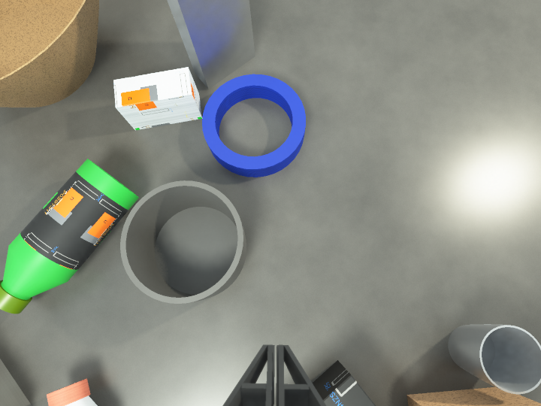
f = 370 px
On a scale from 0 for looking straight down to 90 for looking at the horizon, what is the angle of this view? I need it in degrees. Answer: about 14°
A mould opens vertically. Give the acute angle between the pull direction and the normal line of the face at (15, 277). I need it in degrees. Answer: about 30°
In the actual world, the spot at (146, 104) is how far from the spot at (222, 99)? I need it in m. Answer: about 0.072 meters
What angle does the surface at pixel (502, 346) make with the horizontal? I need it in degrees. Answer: about 85°
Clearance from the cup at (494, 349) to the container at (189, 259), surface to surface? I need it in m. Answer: about 0.188 meters
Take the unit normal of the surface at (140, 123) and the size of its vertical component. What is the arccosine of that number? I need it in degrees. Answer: about 90°
